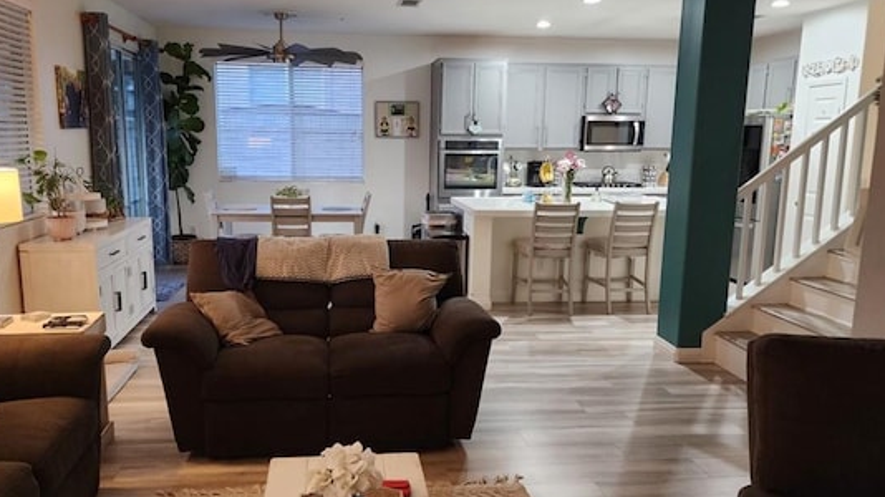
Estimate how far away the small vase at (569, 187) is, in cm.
585.5
